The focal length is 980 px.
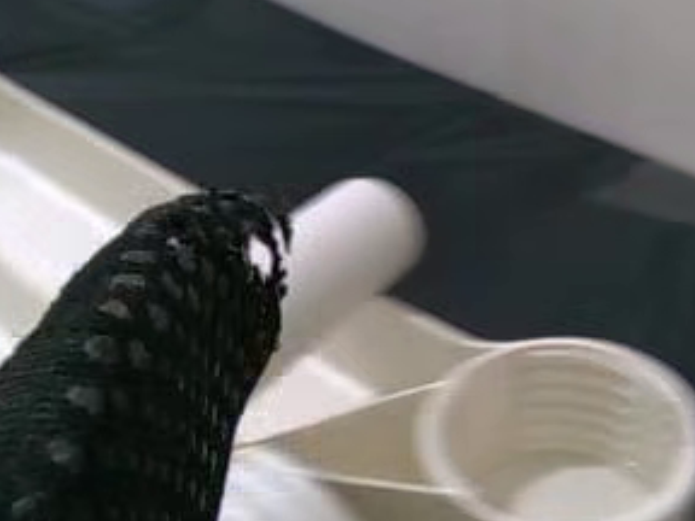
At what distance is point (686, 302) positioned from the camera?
0.271 meters

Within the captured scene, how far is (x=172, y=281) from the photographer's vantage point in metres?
0.080

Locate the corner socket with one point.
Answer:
(568,452)

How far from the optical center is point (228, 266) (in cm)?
8.9

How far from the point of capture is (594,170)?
33.7cm

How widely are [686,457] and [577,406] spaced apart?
3.1 centimetres

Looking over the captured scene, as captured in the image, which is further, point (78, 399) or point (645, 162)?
point (645, 162)

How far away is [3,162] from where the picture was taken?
357 millimetres

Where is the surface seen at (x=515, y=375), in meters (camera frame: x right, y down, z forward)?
(0.036, 0.025, 0.208)

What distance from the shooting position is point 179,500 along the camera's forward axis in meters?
0.076

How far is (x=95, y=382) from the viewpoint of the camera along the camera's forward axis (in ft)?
0.223

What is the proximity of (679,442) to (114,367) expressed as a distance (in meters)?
0.150

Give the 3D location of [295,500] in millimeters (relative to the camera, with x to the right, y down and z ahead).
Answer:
(-9, 43, 180)

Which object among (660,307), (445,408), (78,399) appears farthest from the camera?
(660,307)

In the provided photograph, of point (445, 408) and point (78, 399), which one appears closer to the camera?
point (78, 399)

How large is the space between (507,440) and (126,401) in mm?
152

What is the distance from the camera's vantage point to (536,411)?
21.0 cm
